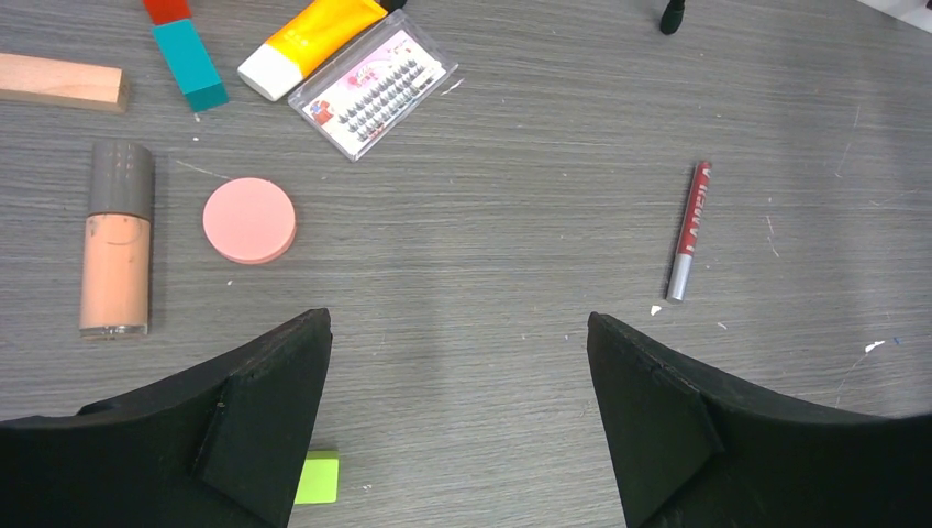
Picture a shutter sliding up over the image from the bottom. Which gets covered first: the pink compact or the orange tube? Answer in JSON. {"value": "the pink compact"}
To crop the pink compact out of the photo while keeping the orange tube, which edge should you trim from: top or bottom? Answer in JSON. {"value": "bottom"}
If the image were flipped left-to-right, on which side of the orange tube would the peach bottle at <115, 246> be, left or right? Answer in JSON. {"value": "right"}
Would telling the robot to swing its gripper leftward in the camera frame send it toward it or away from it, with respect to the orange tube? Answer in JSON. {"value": "toward it"}
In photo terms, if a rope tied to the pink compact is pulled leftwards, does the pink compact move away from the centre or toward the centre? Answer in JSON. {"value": "away from the centre"}
